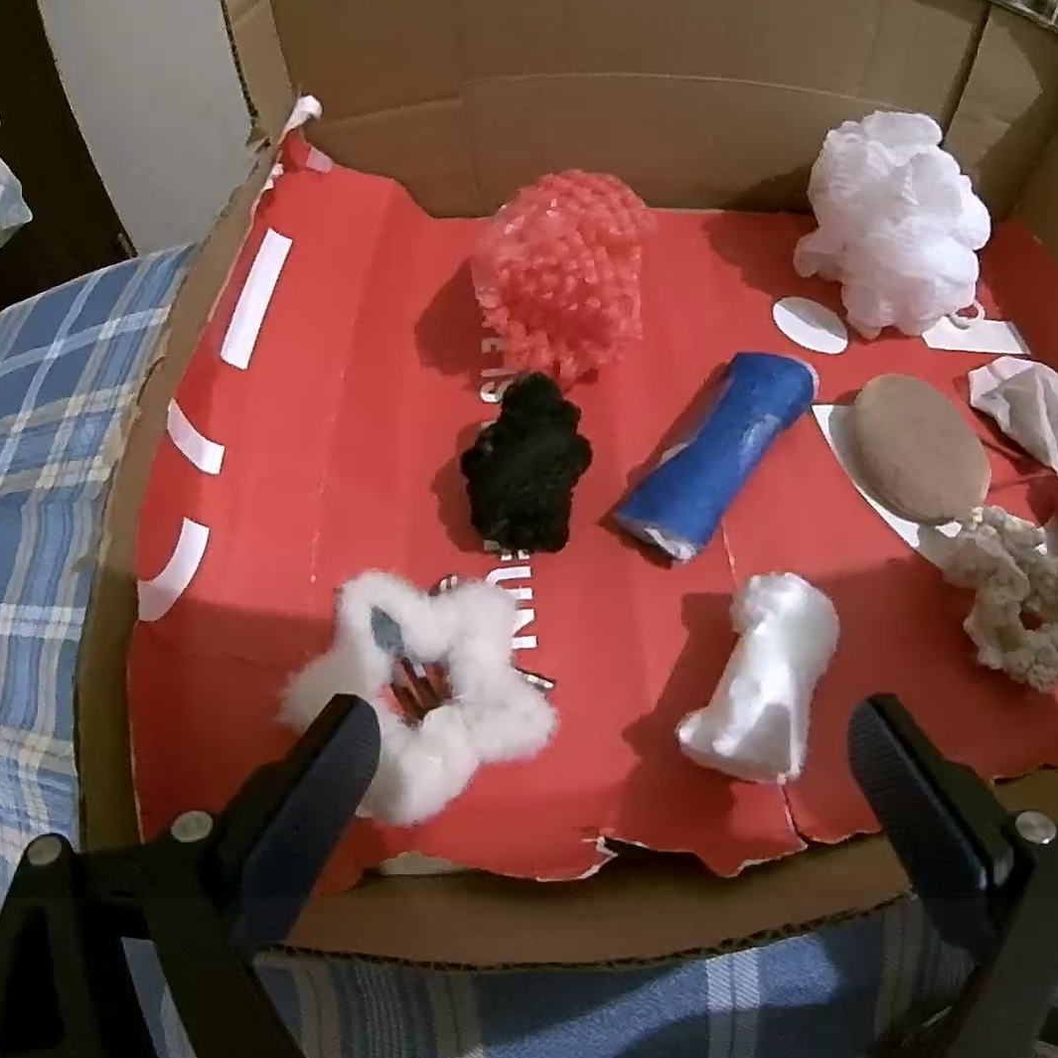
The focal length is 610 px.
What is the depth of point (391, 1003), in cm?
10.8
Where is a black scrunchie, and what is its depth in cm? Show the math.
Position in the image: (524, 466)
Edges: (499, 547), (550, 377)
Size in pixels = √((550 − 499)² + (547 − 377)²) = 177 px
Actual size ≈ 4.6 cm
Depth = focal length × actual size ÷ size in pixels = 610 × 4.6 ÷ 177 = 15.9 cm
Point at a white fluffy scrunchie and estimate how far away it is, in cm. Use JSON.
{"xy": [497, 717], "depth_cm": 13.3}
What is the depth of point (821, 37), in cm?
17.1
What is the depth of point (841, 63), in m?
0.18
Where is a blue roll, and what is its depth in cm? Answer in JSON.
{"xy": [673, 511], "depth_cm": 16.0}
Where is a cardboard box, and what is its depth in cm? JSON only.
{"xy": [689, 58], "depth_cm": 18.2}
